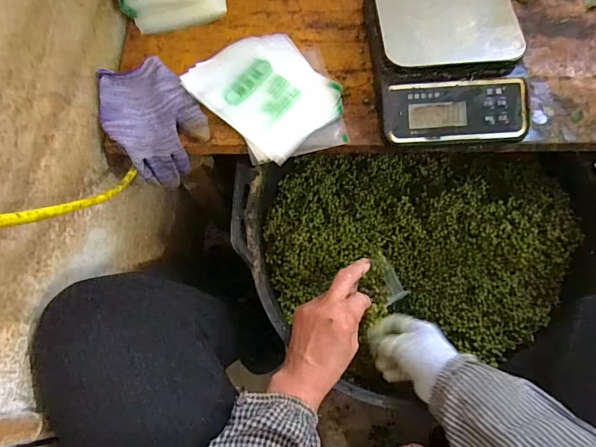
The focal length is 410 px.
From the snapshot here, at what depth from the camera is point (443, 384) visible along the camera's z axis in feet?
1.276

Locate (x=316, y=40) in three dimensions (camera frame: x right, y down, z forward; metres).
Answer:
(0.023, -0.222, 0.492)

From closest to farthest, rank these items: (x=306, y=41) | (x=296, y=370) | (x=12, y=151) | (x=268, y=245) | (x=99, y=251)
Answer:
(x=12, y=151) < (x=296, y=370) < (x=99, y=251) < (x=306, y=41) < (x=268, y=245)

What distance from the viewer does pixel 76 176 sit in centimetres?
40.8

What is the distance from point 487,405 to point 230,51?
45.0cm

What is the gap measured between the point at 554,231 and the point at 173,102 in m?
0.505

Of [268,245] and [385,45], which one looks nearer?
[385,45]

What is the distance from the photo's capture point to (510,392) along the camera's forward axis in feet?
1.190

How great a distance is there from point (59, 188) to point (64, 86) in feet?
0.336

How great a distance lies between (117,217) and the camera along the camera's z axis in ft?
1.570

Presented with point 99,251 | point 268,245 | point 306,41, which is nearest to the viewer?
point 99,251

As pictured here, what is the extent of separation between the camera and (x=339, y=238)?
1.909 ft

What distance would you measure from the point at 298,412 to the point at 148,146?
11.91 inches

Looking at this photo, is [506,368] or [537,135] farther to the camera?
[506,368]

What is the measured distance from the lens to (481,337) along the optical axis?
53.1 centimetres

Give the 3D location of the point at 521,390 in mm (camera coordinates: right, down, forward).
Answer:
(198, 147, 363)

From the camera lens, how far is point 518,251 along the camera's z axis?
54.6 cm

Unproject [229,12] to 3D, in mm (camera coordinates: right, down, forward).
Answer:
(-85, -265, 509)

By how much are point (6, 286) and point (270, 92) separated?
11.90 inches

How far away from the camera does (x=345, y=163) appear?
0.678 meters

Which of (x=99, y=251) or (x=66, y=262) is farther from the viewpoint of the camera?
(x=99, y=251)

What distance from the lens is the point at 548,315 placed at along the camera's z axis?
530mm

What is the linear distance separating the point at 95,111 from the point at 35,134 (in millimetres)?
103
